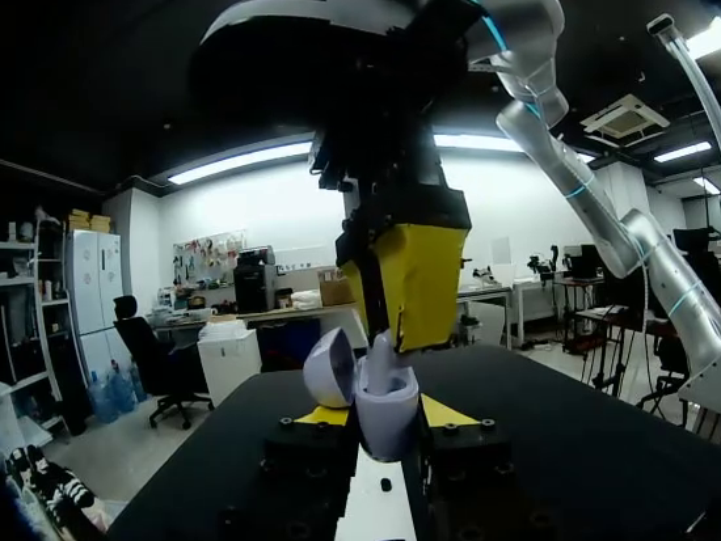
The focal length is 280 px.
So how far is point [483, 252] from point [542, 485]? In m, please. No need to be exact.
I'd say 3.3m.
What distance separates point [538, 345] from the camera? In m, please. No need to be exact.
That's 2.6m.
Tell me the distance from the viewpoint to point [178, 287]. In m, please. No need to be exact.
About 3.1m from the camera.
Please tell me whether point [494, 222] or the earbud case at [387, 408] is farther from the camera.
Probably point [494, 222].
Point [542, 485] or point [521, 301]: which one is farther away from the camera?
Point [521, 301], it's more distant.
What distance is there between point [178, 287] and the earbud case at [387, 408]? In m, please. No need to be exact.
Estimated: 3.9m.
